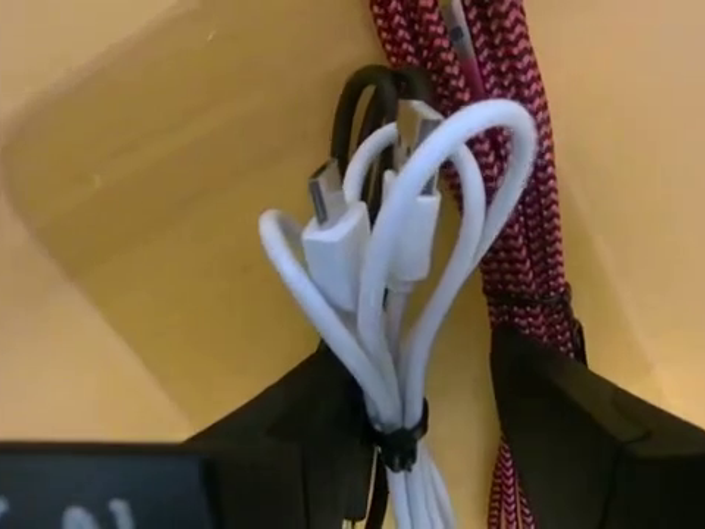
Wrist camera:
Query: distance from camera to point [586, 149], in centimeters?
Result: 10.2
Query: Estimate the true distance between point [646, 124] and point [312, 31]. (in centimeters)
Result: 7.6
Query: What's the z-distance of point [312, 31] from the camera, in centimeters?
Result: 9.5
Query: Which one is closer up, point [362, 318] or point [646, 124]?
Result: point [362, 318]
